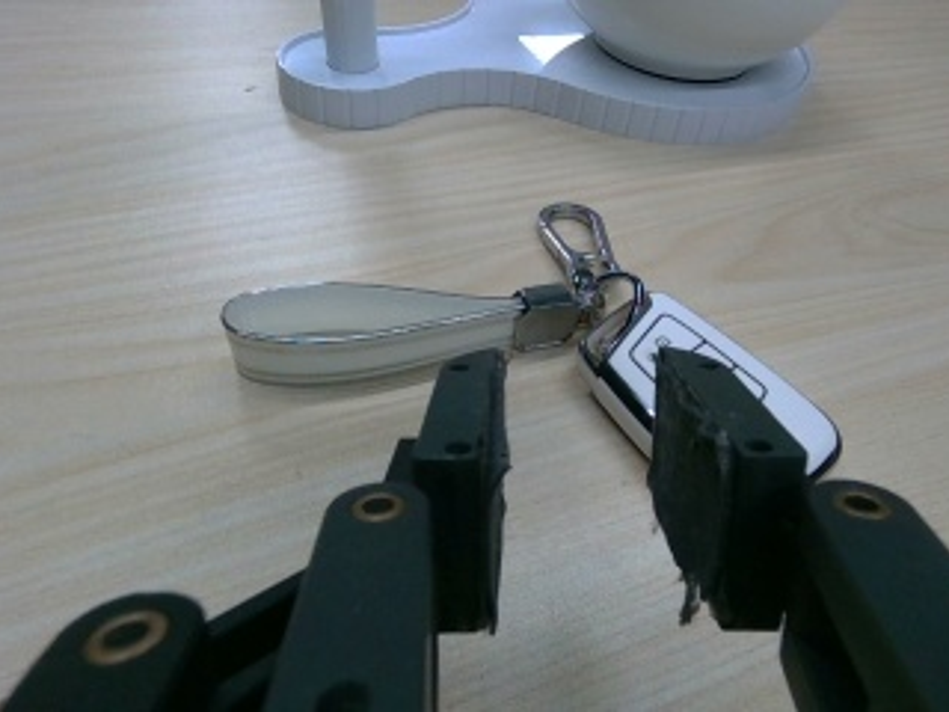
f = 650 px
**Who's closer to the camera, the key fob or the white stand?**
The key fob

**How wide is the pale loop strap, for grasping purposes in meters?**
Roughly 0.020 metres

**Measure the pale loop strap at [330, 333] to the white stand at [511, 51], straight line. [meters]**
Roughly 0.173 metres

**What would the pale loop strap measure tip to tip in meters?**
Roughly 0.086 metres

